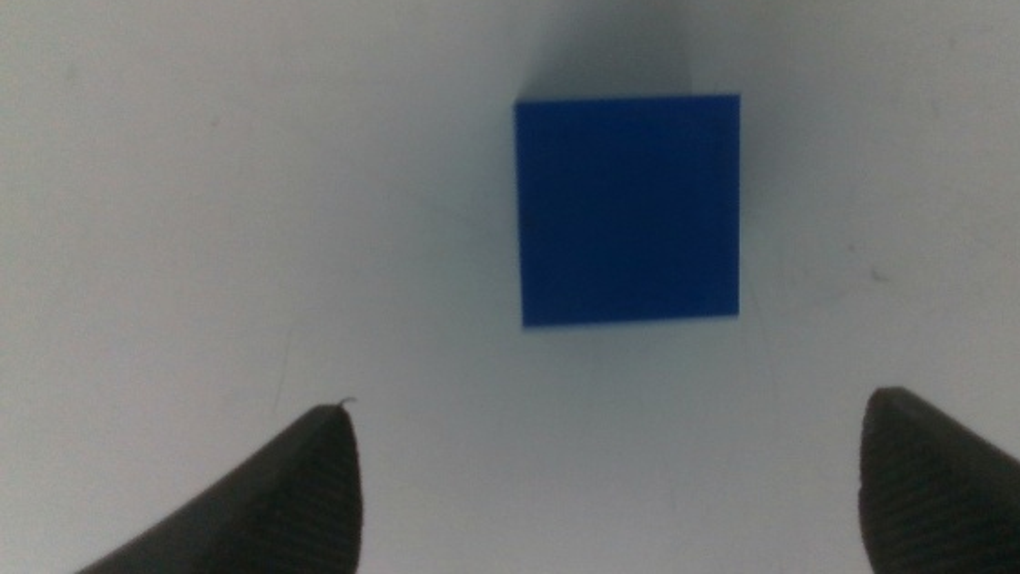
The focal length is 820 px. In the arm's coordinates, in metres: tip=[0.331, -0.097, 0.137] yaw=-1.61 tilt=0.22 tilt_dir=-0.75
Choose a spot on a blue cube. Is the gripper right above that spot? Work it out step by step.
Blue cube: pixel (629, 212)
Where the gripper would land: (553, 318)
Gap right in the picture ≈ 0.018 m
Gap up in the picture ≈ 0.025 m
Picture right, in the arm's axes = (cos(yaw), sin(yaw)) = (cos(-1.61), sin(-1.61)) = (-0.039, -0.999)
Picture up, in the arm's axes = (-sin(yaw), cos(yaw)) = (0.999, -0.039)
Move = gap right × picture right + gap up × picture up = 0.018 × (-0.039, -0.999) + 0.025 × (0.999, -0.039) = (0.024, -0.019) m
Target = tip + move = (0.331, -0.097) + (0.024, -0.019) = (0.355, -0.116) m
Distance to move = √(0.024² + (-0.019)²) = 0.031 m
Lined up (within 0.02 m)? 0.031 ≥ 0.02, so no
